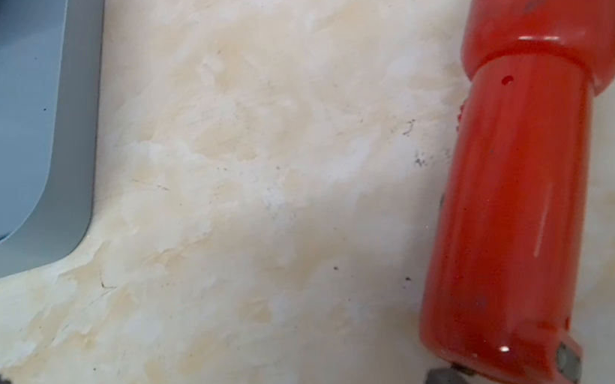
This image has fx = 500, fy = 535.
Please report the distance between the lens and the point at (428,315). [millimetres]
159 mm
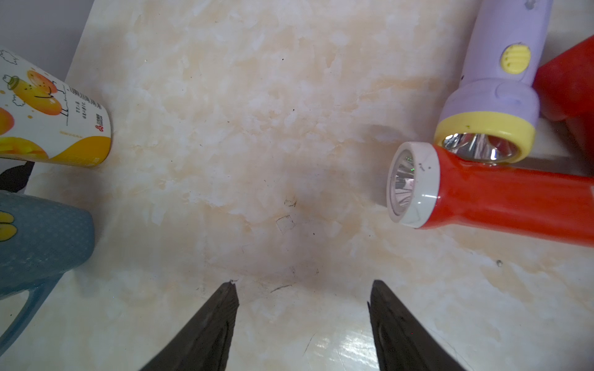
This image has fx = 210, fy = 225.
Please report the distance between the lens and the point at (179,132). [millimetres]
193 mm
